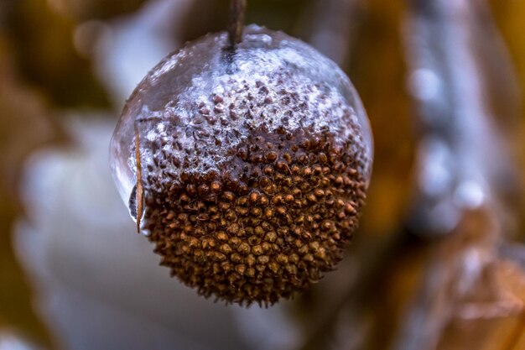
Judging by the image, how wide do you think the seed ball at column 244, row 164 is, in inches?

1.1 inches

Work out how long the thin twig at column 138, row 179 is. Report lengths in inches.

0.5 inches

